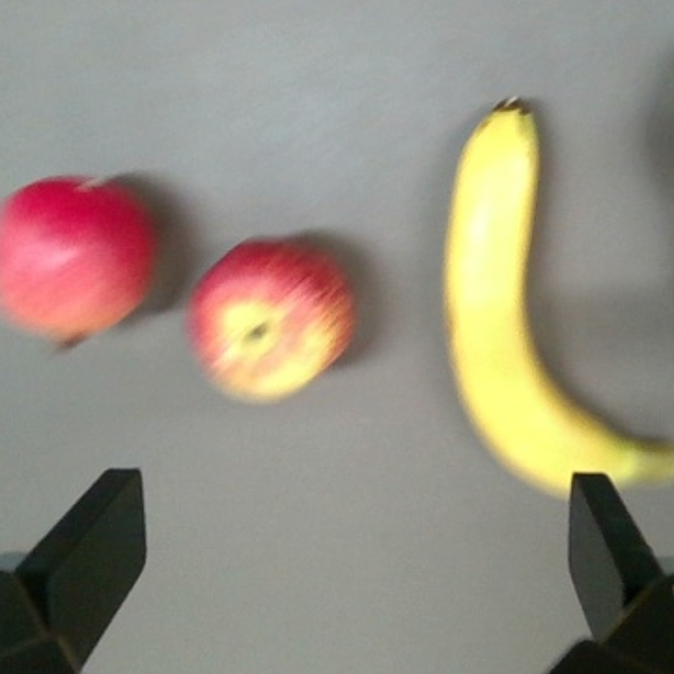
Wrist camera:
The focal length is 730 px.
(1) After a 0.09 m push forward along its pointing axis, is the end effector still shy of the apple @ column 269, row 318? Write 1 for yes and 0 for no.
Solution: 1
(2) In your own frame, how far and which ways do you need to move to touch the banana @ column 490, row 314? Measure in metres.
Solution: 0.050 m to the right, 0.013 m up, 0.162 m forward
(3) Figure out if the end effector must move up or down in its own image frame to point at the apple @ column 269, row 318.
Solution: up
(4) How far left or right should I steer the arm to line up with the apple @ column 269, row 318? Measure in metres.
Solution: 0.048 m to the left
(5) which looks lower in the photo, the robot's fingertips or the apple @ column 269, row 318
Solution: the robot's fingertips
